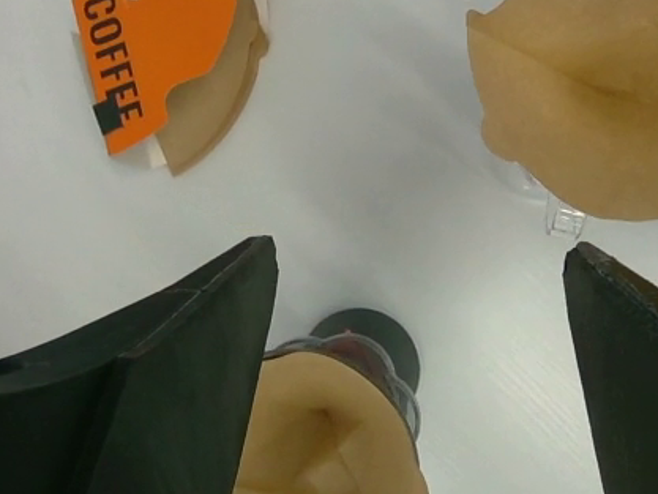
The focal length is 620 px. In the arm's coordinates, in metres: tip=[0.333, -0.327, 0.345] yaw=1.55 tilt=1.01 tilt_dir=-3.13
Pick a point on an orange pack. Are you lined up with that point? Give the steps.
Orange pack: pixel (174, 32)
Going straight down, the gripper lands at: (445, 263)
Gap right in the image ≈ -0.187 m
Gap up in the image ≈ 0.160 m
Image right, in the arm's axes = (cos(yaw), sin(yaw)) = (cos(1.55), sin(1.55)) = (0.021, 1.000)
Image up, in the arm's axes = (-sin(yaw), cos(yaw)) = (-1.000, 0.021)
Move = gap right · image right + gap up · image up = -0.187 · (0.021, 1.000) + 0.160 · (-1.000, 0.021) = (-0.164, -0.184) m
Target = tip + move = (0.333, -0.327) + (-0.164, -0.184) = (0.169, -0.511) m
Length of the move = √((-0.164)² + (-0.184)²) = 0.246 m
Lined up (within 0.02 m)? 0.246 ≥ 0.02, so no
